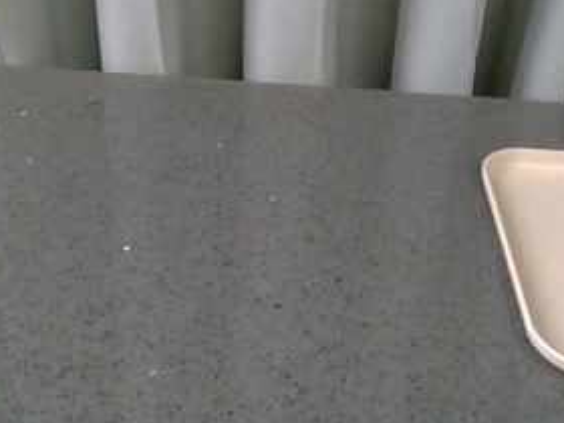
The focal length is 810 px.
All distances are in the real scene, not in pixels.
Q1. Could you work out the distance between the spot at pixel (307, 399) and the spot at pixel (236, 29)? A rough figure will do.
A1. 397 mm

Q2. State how much farther from the camera the spot at pixel (236, 29) is than the spot at pixel (494, 156). A rough figure will do.
A2. 108 mm

Q3. Which of the spot at pixel (307, 399) or the spot at pixel (182, 238) is the shorter distance from the camera?
A3. the spot at pixel (307, 399)

Q4. How far does the spot at pixel (55, 303) lie from the point of view of this shot? A rough figure will do.
A4. 453 mm

Q5. Which one is closer to the lens, the spot at pixel (210, 146) or the spot at pixel (129, 222), in this image?
A5. the spot at pixel (129, 222)

Q6. distance from the spot at pixel (182, 238) to the spot at pixel (129, 222)? A rough figure will do.
A6. 39 mm

